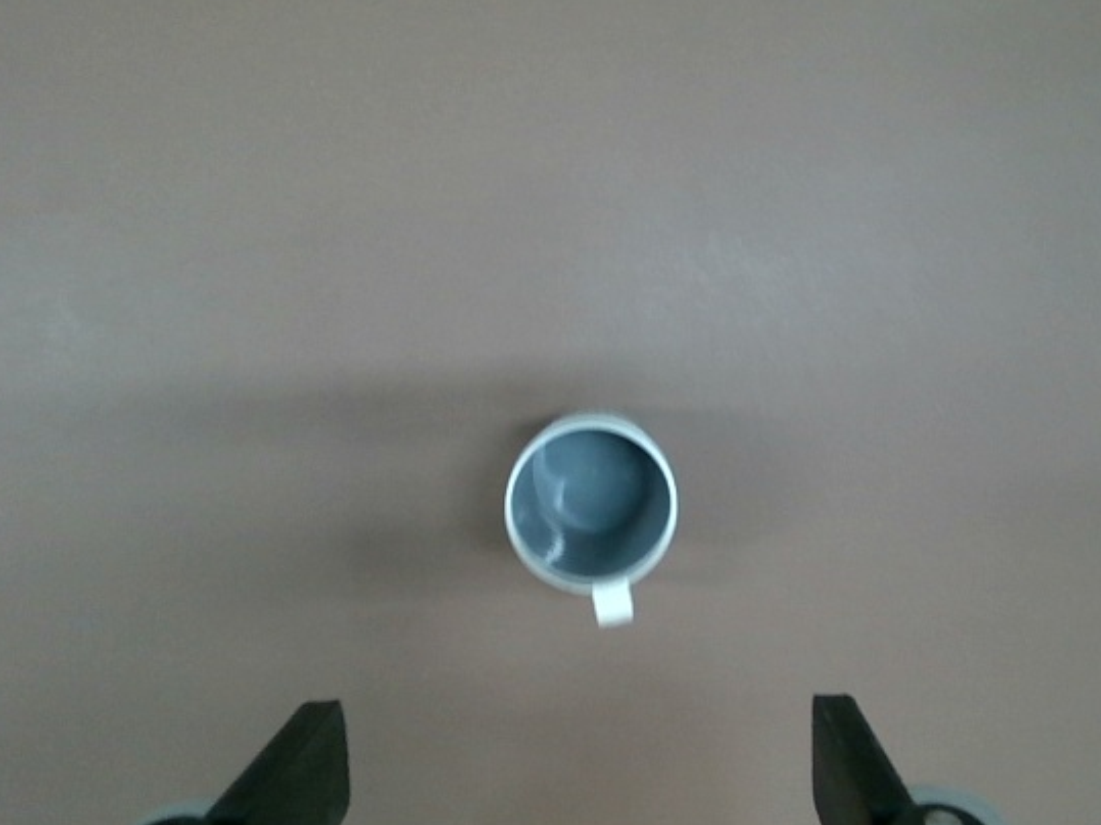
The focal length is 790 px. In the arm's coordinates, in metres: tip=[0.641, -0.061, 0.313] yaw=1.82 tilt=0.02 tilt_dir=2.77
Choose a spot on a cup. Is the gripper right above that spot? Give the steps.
Cup: at (589, 503)
Spot straight below the gripper: (601, 476)
Error right in the picture: about -0.007 m
Error up in the picture: about -0.016 m
Picture right, in the arm's axes = (cos(yaw), sin(yaw)) = (cos(1.82), sin(1.82)) = (-0.247, 0.969)
Picture up, in the arm's axes = (-sin(yaw), cos(yaw)) = (-0.969, -0.247)
Move = error right * picture right + error up * picture up = -0.007 * (-0.247, 0.969) + (-0.016) * (-0.969, -0.247) = (0.017, -0.003) m
New position = tip + move = (0.641, -0.061) + (0.017, -0.003) = (0.658, -0.064) m
Distance to move = sqrt(0.017^2 + (-0.003)^2) = 0.017 m
Lined up (within 0.02 m)? 0.017 < 0.02, so yes
